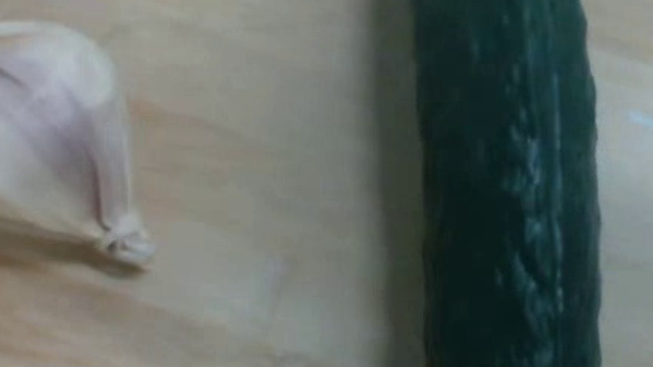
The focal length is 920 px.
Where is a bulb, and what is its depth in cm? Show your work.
Location: (29, 136)
Endpoints: (27, 239), (65, 26)
Span in the image = √((65 − 27)² + (239 − 26)²) = 216 px
Actual span ≈ 4.8 cm
Depth = focal length × actual span ÷ span in the image = 920 × 4.8 ÷ 216 = 20.4 cm
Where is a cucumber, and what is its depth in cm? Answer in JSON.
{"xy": [510, 267], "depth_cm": 19.4}
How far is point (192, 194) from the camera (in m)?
0.230
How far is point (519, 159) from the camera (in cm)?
19.3
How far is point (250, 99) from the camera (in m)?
0.231
